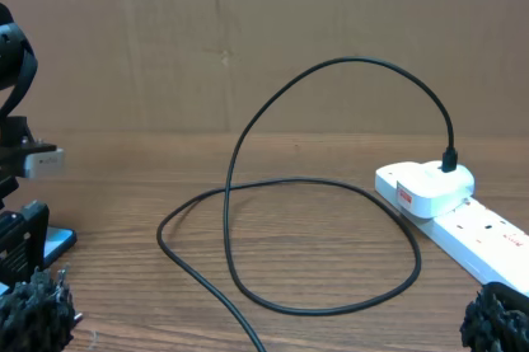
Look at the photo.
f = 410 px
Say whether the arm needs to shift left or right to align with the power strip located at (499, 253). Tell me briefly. right
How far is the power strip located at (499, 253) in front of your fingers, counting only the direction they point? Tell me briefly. Still 199 mm.
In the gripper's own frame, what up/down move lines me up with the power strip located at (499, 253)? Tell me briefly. You'd move 143 mm down.
